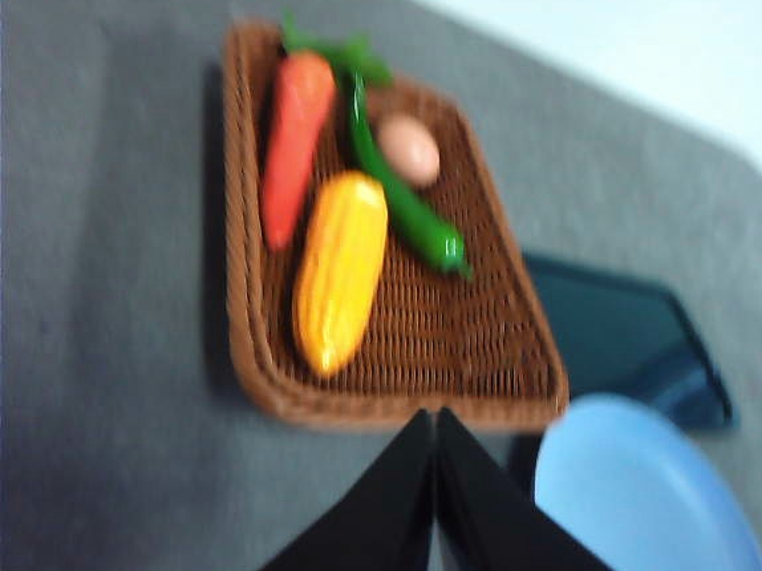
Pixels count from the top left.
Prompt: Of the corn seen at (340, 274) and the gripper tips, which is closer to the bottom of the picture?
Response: the gripper tips

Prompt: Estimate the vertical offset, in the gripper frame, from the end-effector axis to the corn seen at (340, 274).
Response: down: 0.040 metres

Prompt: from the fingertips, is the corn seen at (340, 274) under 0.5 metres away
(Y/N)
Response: Y

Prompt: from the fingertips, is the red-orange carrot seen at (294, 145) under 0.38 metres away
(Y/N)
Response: Y

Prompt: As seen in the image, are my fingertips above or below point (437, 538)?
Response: above

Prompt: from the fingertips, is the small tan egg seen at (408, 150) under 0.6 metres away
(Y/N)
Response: Y

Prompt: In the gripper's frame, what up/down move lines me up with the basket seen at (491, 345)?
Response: down: 0.105 metres

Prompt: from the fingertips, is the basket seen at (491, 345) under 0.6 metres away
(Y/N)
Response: Y

